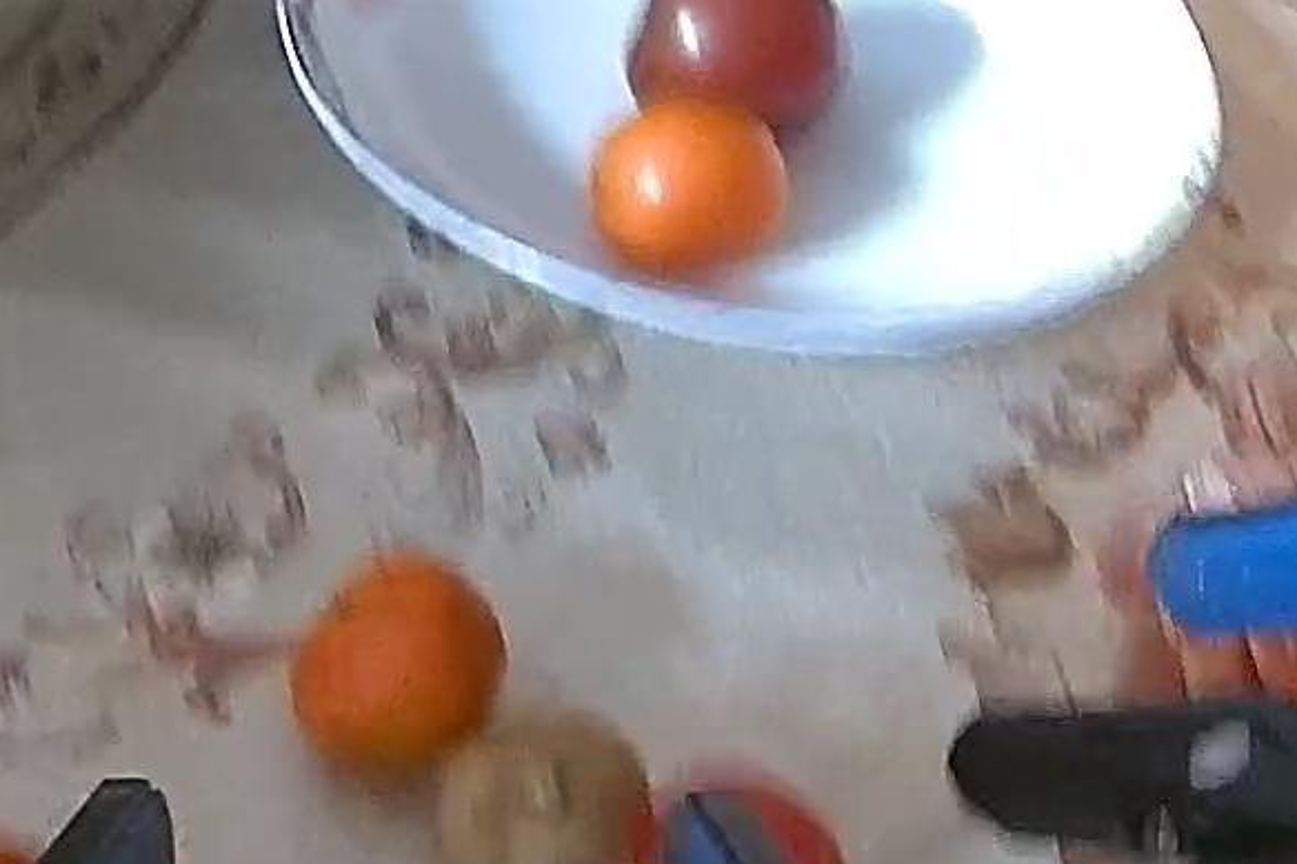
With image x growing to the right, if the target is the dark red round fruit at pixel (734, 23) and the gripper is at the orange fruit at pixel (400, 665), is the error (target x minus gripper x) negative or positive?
positive
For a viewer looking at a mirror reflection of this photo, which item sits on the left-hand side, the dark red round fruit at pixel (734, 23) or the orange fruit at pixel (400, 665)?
the dark red round fruit
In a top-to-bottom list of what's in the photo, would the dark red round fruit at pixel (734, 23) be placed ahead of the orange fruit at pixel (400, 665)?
yes
